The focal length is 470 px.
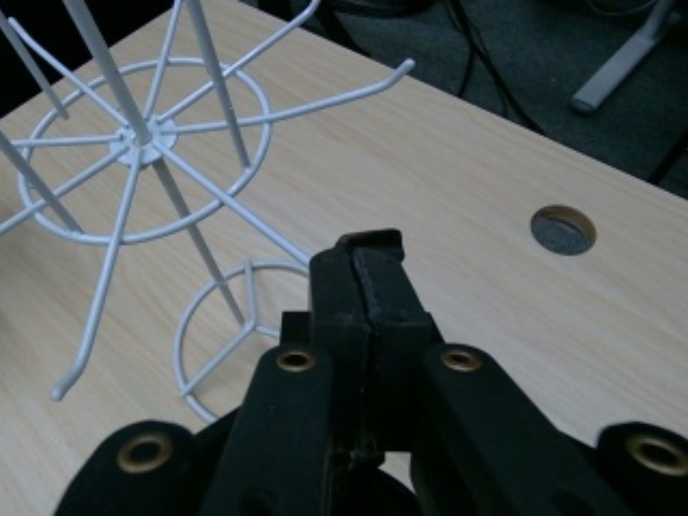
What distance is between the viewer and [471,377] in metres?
0.070

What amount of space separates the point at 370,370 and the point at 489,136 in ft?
1.328

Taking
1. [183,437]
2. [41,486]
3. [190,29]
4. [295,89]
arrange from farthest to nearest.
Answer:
[190,29], [295,89], [41,486], [183,437]

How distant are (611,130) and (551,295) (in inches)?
42.85

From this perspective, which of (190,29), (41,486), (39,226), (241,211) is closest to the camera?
(241,211)

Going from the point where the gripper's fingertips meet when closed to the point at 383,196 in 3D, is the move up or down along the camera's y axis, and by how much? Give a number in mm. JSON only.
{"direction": "up", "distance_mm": 60}

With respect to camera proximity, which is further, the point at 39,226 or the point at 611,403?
the point at 39,226

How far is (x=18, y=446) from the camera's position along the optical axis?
316mm

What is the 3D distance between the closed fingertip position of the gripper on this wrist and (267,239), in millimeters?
292

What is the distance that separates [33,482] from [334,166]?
34.0 cm

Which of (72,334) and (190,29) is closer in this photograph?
(72,334)

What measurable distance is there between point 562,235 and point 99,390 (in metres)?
0.389

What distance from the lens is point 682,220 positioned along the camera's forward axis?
0.386m

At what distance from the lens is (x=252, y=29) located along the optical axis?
21.79 inches

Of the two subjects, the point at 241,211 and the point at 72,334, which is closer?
the point at 241,211

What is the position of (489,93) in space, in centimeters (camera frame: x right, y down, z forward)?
(40.6, -46.5, 134.9)

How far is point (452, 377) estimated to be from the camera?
7.0cm

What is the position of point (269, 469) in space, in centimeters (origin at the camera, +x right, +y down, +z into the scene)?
(-0.8, 2.4, 5.1)

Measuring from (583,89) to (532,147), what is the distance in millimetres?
998

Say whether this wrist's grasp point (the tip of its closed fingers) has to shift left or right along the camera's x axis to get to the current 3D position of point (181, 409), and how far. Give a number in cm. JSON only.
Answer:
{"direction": "left", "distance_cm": 11.6}

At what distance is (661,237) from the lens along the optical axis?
380 millimetres

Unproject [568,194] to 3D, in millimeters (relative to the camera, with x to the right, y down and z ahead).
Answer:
(187, -53, 405)

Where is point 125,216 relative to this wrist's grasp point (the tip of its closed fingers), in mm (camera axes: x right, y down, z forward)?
(-76, -21, 43)

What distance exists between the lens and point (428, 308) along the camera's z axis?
357mm

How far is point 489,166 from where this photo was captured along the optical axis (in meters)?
0.424

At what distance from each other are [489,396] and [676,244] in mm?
390

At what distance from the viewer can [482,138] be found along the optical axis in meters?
0.441
